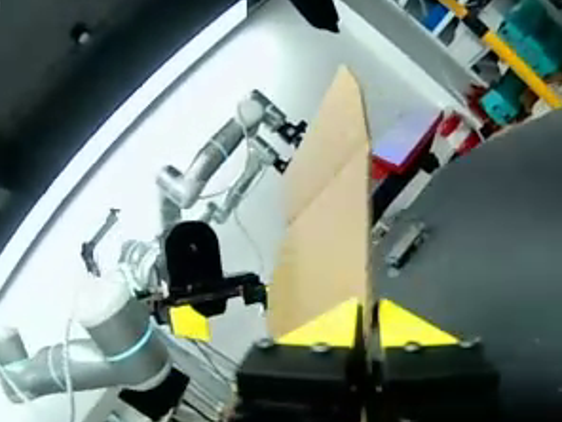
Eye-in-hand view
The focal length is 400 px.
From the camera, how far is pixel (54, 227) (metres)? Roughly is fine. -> 3.11 metres from the camera.
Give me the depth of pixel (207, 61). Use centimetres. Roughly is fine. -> 346 centimetres or so.
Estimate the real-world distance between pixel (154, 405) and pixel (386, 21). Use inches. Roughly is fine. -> Roughly 140 inches.
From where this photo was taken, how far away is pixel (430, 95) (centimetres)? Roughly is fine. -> Around 340 centimetres.
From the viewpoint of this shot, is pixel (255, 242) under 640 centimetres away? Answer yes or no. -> yes
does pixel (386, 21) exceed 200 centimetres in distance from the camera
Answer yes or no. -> yes
